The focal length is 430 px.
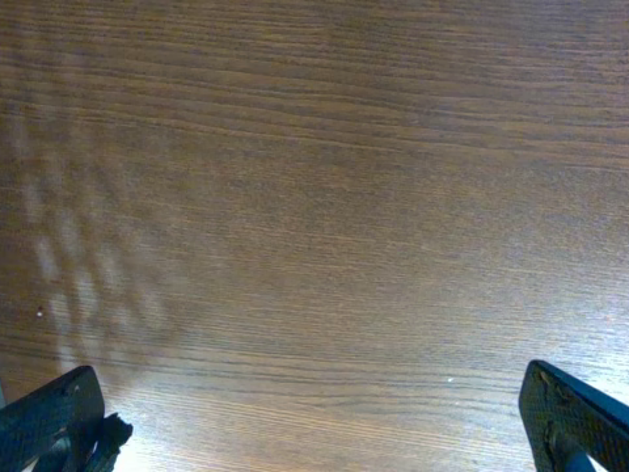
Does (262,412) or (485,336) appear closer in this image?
(485,336)

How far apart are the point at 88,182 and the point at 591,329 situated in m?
0.32

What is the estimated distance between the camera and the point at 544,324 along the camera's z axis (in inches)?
9.92

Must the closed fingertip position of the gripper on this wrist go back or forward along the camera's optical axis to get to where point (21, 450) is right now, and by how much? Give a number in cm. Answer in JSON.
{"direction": "back", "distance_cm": 2.5}

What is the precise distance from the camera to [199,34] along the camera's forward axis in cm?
23.6

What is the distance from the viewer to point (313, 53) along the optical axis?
231mm

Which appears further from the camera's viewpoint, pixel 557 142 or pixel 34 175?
pixel 34 175

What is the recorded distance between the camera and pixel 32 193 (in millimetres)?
269

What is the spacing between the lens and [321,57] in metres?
0.23

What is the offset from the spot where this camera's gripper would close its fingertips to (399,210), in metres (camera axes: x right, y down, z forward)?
(0.050, -0.049, 0.151)

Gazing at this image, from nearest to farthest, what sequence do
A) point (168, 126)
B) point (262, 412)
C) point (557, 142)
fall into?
point (557, 142) < point (168, 126) < point (262, 412)

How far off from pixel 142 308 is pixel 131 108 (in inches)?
5.00

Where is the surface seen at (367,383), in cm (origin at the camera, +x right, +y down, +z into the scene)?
(3.4, 9.5, 27.4)

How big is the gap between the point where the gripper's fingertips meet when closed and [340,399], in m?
0.20

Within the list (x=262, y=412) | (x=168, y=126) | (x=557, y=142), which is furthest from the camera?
(x=262, y=412)

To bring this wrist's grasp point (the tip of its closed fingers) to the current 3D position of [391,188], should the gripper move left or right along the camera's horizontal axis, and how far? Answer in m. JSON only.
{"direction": "right", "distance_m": 0.045}

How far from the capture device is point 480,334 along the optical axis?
0.26 m

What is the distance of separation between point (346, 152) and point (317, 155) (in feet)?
0.05

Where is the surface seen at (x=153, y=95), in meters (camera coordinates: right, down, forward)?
(-0.093, -0.082, 0.246)

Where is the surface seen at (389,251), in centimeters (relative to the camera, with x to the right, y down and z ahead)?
(4.5, 0.9, 25.2)

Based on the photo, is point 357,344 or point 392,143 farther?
point 357,344

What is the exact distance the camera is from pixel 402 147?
23.8 centimetres

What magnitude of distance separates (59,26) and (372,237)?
8.61 inches

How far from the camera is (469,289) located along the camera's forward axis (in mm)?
252

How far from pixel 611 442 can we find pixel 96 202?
276mm

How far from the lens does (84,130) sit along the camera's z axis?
25.6cm

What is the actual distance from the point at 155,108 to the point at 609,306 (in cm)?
28.9
